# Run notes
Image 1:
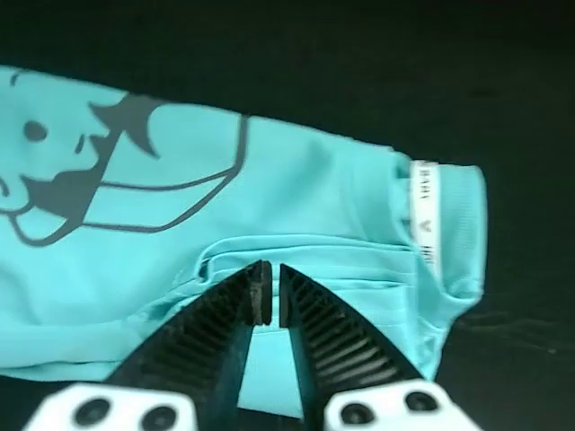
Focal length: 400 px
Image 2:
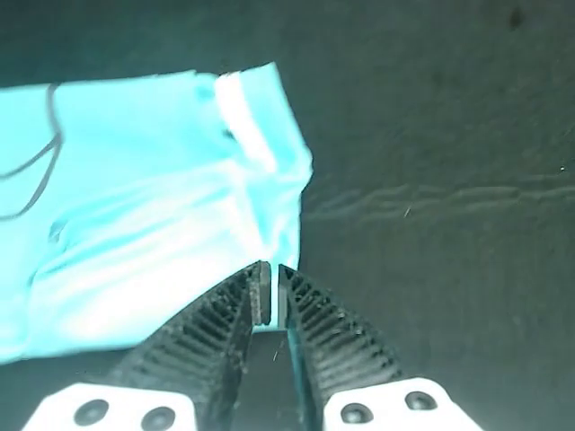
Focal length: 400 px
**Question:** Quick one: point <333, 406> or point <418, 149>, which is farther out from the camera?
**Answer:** Point <418, 149>

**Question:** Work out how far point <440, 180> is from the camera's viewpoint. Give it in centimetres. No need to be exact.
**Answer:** 23cm

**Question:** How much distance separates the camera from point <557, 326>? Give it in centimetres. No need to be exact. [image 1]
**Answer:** 21cm

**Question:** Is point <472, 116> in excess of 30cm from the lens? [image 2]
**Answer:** No

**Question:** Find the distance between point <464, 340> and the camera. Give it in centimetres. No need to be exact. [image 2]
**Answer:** 24cm

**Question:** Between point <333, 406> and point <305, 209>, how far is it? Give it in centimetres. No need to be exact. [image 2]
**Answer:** 16cm

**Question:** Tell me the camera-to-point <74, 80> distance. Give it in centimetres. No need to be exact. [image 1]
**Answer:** 18cm

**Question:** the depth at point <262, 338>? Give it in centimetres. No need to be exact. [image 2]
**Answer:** 23cm

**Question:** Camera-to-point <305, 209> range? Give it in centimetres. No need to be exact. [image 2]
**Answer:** 23cm

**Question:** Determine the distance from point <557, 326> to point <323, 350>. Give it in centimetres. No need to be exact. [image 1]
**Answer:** 17cm

